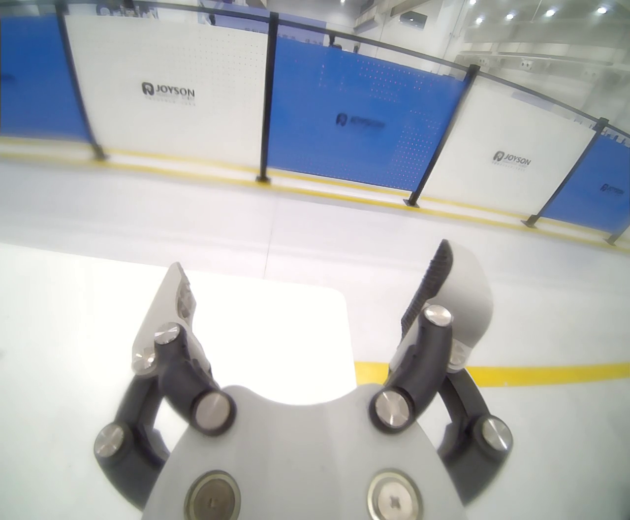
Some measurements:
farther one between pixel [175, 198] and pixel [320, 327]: Pixel [175, 198]
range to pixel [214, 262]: 1.31 meters
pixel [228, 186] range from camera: 1.88 meters
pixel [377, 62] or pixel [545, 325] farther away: Pixel [377, 62]
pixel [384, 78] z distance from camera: 1.63 meters
